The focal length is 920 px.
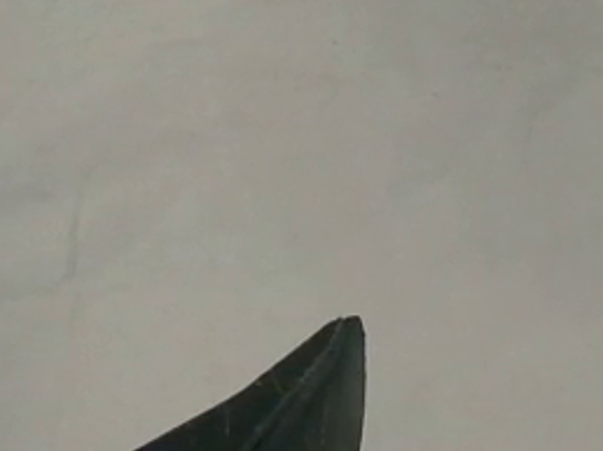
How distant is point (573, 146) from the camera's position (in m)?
0.242

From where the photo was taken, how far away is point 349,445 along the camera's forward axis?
0.134 metres

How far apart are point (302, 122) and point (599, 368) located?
4.61 inches

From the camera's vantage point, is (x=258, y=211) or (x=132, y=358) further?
(x=132, y=358)

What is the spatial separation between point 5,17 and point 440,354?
162 millimetres

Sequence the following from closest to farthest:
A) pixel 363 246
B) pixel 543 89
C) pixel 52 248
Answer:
pixel 543 89, pixel 363 246, pixel 52 248

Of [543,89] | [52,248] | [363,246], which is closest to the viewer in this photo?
[543,89]

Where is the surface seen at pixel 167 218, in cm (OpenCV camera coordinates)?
(-4.0, -0.2, 30.1)

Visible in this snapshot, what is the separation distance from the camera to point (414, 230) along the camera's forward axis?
0.273m

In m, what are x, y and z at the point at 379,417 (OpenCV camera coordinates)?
(0.027, 0.065, 0.314)

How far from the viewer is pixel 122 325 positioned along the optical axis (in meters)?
0.331

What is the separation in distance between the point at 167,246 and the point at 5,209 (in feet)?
0.180

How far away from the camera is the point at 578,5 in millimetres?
224

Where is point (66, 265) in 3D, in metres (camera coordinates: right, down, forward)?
(-0.075, 0.013, 0.325)

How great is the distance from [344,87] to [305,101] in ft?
0.042

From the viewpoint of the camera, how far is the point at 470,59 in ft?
0.791

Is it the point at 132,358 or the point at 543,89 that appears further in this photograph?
the point at 132,358

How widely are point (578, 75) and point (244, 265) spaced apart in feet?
0.405

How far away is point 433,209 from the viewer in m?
0.268

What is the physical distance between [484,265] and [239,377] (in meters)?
0.101

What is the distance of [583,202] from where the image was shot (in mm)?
250

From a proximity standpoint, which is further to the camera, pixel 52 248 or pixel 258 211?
pixel 52 248

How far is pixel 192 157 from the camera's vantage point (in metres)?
0.287
